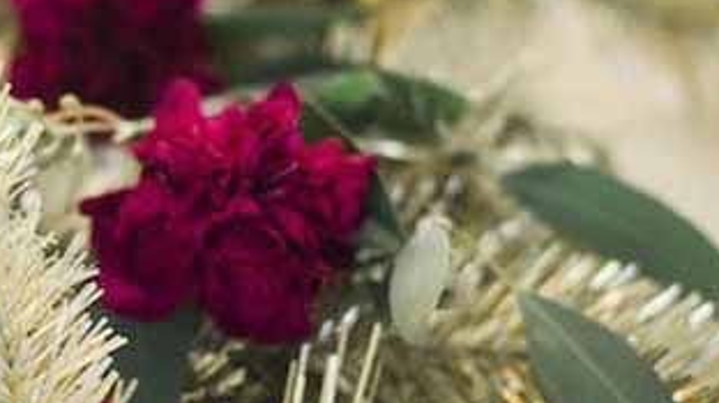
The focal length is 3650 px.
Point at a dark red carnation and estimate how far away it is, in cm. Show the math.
Pixel: (231, 217)
Opposite edges: (95, 259), (374, 169)
Span in pixels = √((374 − 95)² + (259 − 169)²) = 293 px
Physical span ≈ 4.9 cm
Distance = focal length × physical span / span in pixels = 3650 × 4.9 / 293 = 61.0 cm
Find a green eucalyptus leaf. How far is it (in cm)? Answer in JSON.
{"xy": [637, 233], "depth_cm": 65.4}
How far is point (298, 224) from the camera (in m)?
0.610
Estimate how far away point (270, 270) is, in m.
0.606
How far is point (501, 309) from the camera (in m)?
0.645
